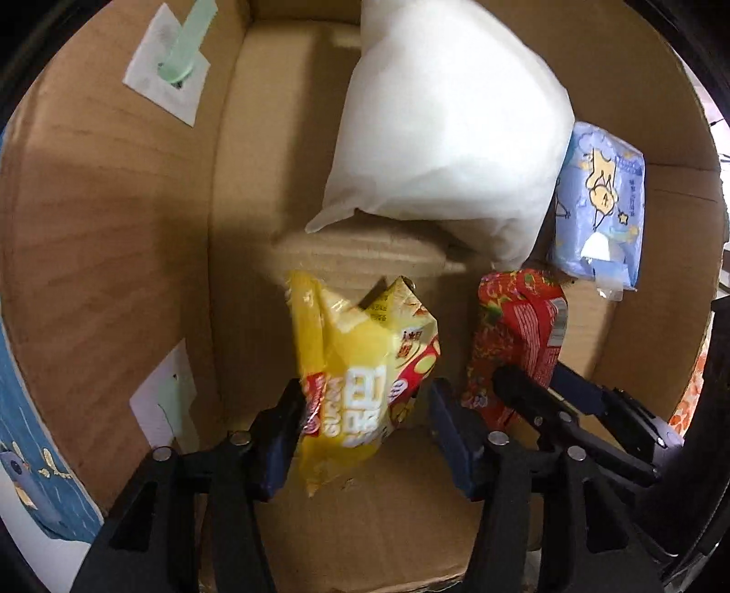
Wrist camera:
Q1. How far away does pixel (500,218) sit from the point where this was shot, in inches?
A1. Close to 3.5 inches.

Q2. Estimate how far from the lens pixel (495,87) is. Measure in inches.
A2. Close to 2.5 inches.

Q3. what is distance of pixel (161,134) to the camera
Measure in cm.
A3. The camera is 6.1 centimeters from pixel (161,134).

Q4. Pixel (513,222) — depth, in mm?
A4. Close to 89 millimeters.

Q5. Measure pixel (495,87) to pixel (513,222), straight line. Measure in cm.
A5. Approximately 5.0 centimeters.

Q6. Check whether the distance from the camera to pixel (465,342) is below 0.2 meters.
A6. yep

